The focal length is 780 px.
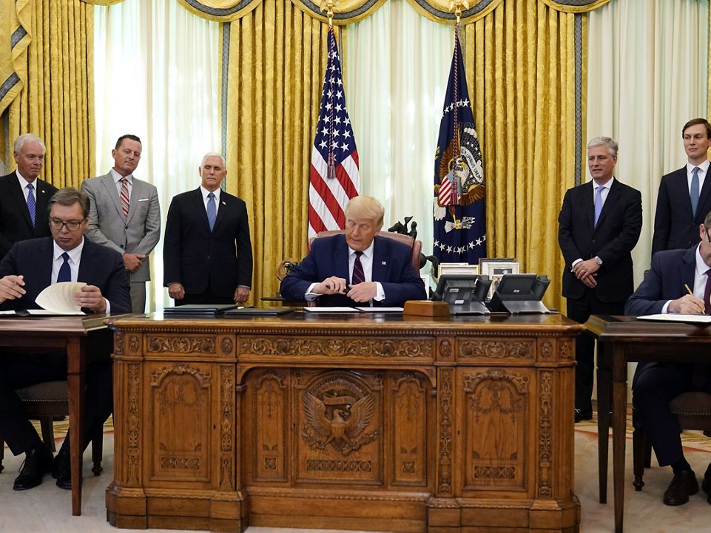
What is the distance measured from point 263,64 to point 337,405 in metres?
4.29

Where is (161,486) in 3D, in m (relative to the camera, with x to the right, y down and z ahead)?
(-0.81, 0.92, 3.26)

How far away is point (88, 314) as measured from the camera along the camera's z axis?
3.72m

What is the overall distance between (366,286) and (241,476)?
3.75 feet

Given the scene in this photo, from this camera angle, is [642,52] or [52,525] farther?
[642,52]

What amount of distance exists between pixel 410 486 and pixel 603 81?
174 inches

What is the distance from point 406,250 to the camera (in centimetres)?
423

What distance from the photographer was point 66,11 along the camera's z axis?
6552 mm

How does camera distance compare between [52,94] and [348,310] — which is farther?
[52,94]

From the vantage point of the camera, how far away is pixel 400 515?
3151mm

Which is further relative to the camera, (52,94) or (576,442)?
(52,94)

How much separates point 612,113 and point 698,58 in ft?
2.55

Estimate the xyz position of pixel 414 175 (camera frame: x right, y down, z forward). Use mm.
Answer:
(518, -795, 6762)

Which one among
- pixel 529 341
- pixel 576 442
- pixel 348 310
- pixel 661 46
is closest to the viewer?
pixel 529 341

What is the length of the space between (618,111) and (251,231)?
324 cm

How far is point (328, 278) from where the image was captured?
407 centimetres

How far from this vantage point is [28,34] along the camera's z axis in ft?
20.7

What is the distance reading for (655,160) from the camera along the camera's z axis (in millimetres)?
6206

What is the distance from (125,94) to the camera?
6.84 meters

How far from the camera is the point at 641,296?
12.7 feet

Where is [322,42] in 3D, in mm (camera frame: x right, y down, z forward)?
(-286, -1931, 6689)

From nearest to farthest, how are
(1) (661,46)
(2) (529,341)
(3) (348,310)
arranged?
(2) (529,341), (3) (348,310), (1) (661,46)

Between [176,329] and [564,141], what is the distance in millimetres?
4161
